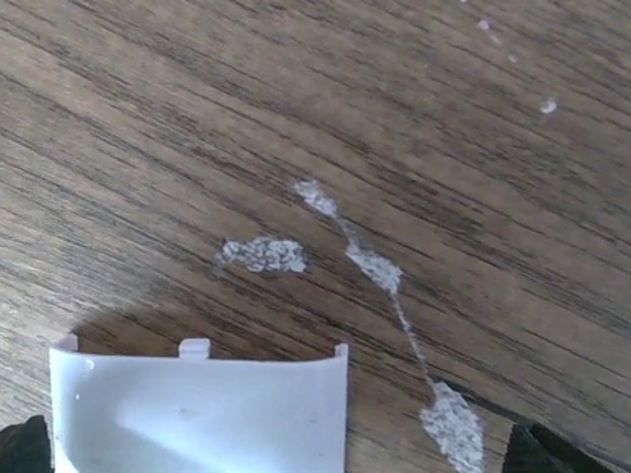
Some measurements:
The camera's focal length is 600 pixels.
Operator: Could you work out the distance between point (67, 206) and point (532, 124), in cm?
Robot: 8.6 cm
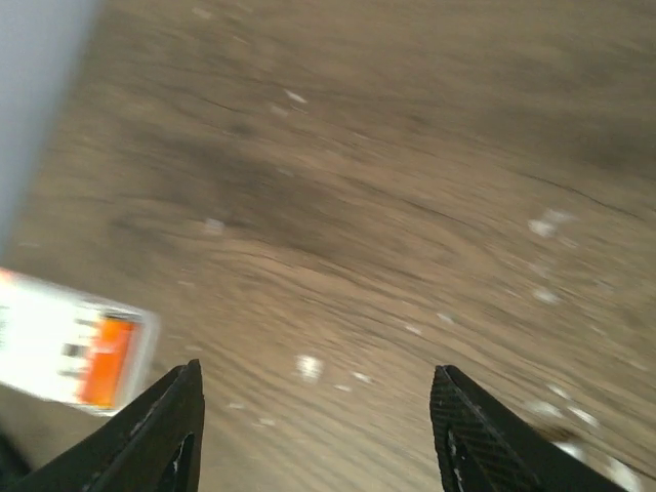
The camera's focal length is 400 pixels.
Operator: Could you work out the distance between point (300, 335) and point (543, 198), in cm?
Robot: 20.0 cm
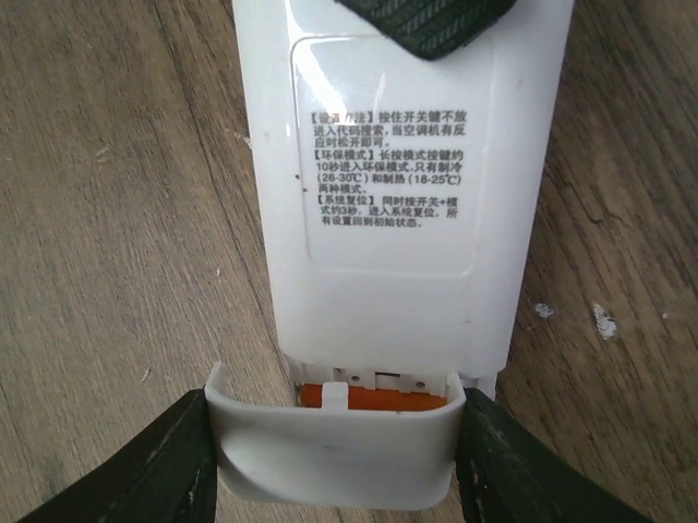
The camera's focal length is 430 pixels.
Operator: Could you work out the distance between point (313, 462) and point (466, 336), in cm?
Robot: 4.0 cm
